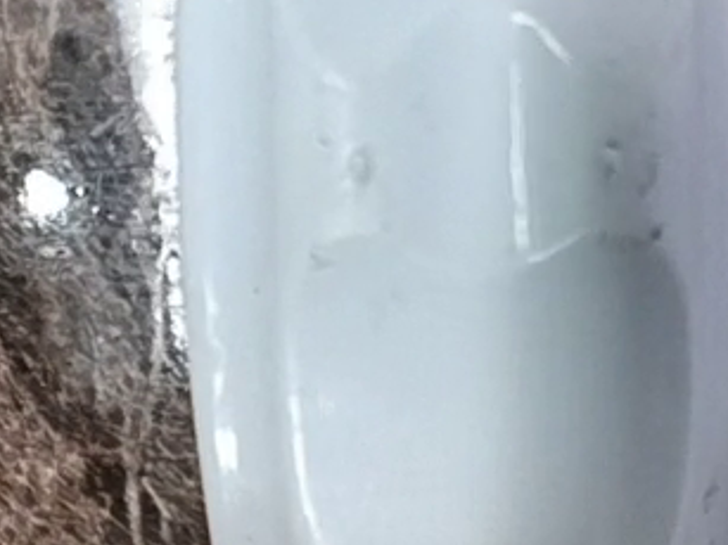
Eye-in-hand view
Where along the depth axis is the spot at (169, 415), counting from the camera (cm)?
9.5cm

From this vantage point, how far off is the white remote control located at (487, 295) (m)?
0.059m

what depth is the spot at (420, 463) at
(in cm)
6.3cm

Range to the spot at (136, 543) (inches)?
4.1in

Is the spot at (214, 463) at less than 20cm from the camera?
yes

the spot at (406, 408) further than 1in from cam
yes

